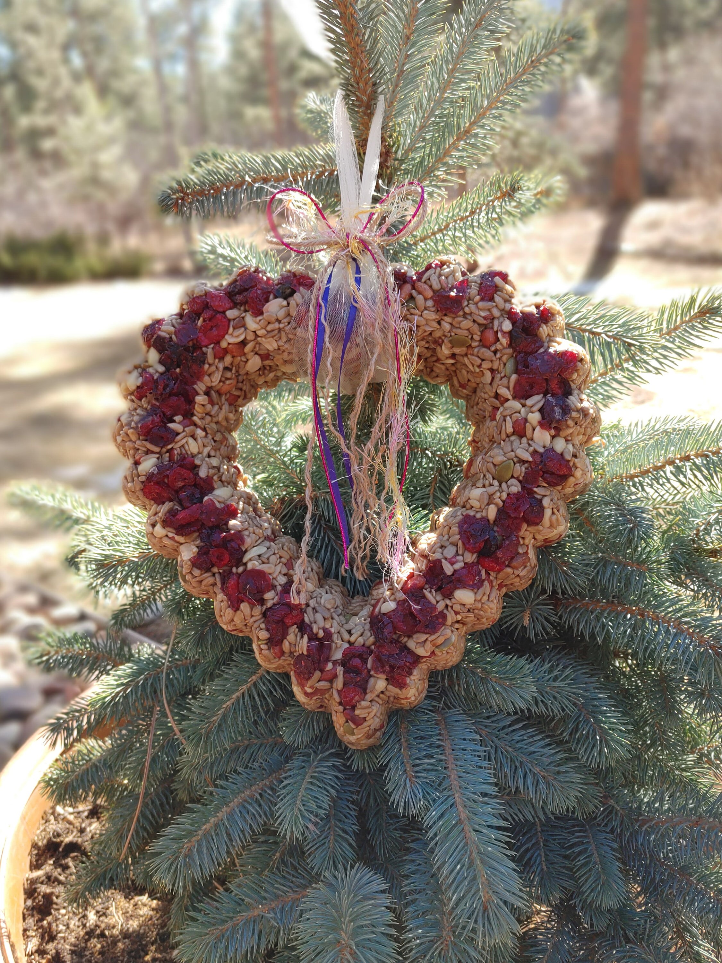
How wide is the birdseed ornament at (457,537) from the gripper's point of view, in m? 0.206
Quick one: depth of the spruce branch at (250,179), in m? 0.551
Measure the ribbon bow at (358,330) for me, longest side. In m, please. 0.215
How far does the spruce branch at (250,179) sit from the ribbon bow at (358,330), in m? 0.110
how far away is the ribbon bow at (358,330) from the camera in this shot
In m, please. 0.499
What's the straight distance from the brown twig at (142,785) over to the birdseed ornament at (457,537), in m? 0.196
